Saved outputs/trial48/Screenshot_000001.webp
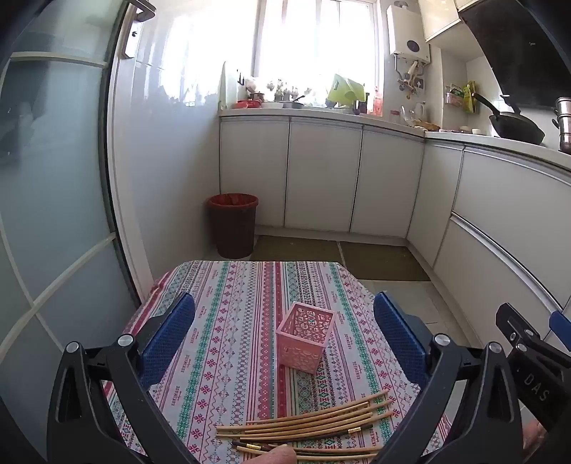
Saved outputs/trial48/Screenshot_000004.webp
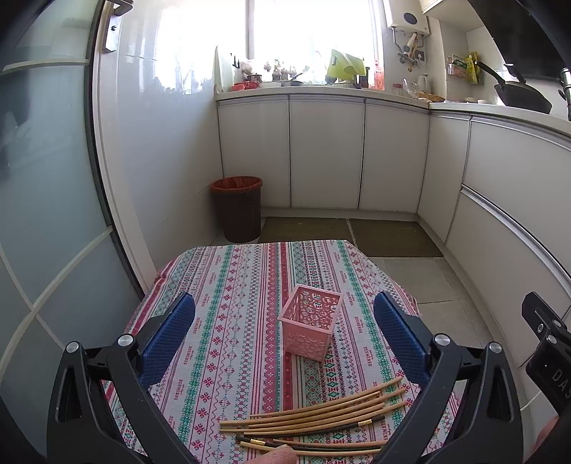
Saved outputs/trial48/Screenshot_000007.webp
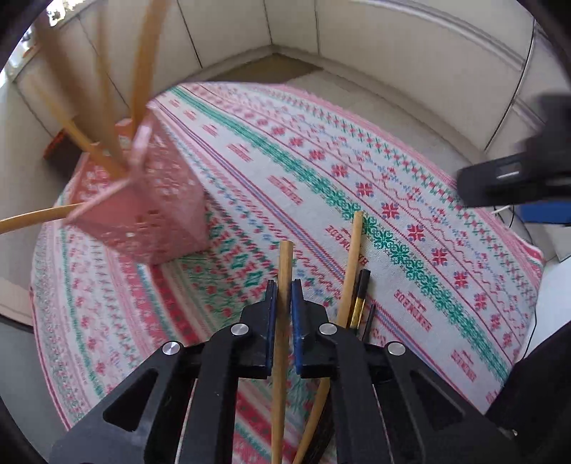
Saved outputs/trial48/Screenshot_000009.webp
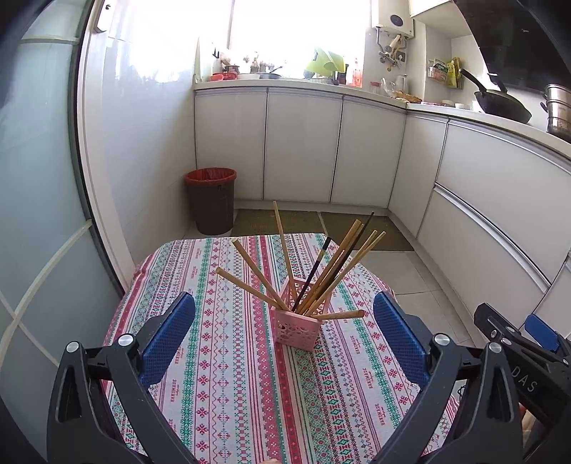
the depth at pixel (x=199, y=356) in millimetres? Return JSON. {"answer_mm": 302}
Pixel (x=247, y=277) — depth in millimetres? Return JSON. {"answer_mm": 476}
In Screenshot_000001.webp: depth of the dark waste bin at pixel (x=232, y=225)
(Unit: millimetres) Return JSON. {"answer_mm": 1041}
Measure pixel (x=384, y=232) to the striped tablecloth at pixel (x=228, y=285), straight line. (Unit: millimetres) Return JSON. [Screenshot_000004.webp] {"answer_mm": 983}
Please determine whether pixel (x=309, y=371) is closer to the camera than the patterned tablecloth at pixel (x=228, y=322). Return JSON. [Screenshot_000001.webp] {"answer": true}
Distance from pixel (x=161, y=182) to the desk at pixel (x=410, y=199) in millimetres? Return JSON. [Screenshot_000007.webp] {"answer_mm": 188}
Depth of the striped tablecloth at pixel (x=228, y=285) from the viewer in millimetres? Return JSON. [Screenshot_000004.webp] {"answer_mm": 475}
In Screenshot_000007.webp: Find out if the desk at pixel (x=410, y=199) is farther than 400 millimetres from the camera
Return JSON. {"answer": false}
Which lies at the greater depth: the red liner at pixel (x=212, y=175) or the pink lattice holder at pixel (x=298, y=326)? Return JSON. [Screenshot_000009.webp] {"answer": "red liner"}
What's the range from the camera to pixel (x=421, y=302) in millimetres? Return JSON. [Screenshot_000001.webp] {"answer_mm": 840}
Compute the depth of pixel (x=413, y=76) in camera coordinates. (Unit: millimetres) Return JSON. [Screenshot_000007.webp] {"answer_mm": 439}
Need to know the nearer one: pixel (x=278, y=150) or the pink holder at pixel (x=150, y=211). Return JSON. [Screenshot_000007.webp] {"answer": "pink holder at pixel (x=150, y=211)"}
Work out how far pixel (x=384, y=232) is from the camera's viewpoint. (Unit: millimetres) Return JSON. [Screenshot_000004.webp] {"answer_mm": 1165}
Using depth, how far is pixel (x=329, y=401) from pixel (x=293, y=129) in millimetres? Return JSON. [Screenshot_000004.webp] {"answer_mm": 1130}
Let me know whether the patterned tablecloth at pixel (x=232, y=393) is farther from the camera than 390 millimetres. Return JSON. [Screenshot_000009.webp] {"answer": false}
